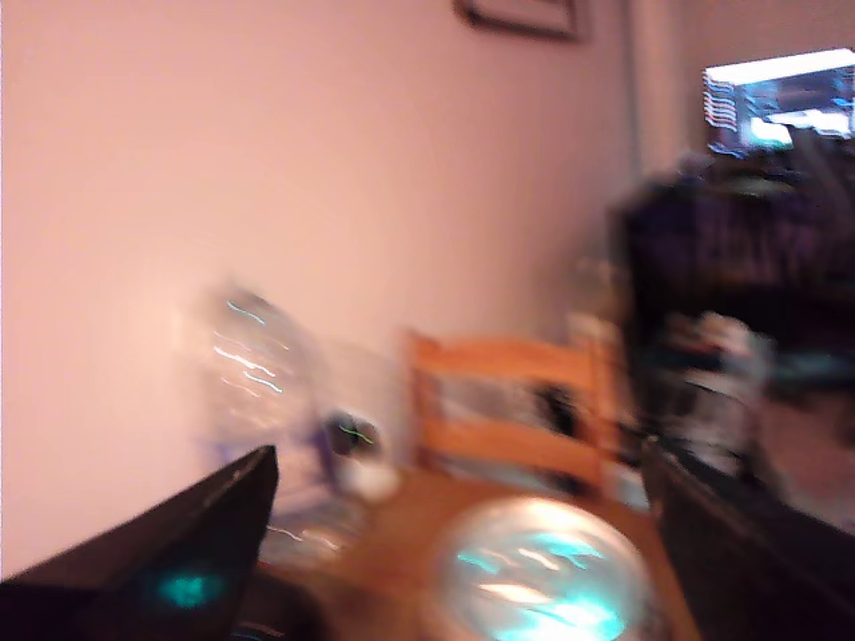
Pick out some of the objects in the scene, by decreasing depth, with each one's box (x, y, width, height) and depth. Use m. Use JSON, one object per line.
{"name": "lit monitor", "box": [704, 48, 151, 108], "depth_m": 2.395}
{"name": "white round object", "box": [341, 458, 58, 44], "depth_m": 0.847}
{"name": "wooden chair", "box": [409, 334, 207, 157], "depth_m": 0.830}
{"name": "clear plastic water jug", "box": [203, 287, 151, 278], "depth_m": 0.684}
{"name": "round shiny metal lid", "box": [437, 498, 214, 143], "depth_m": 0.622}

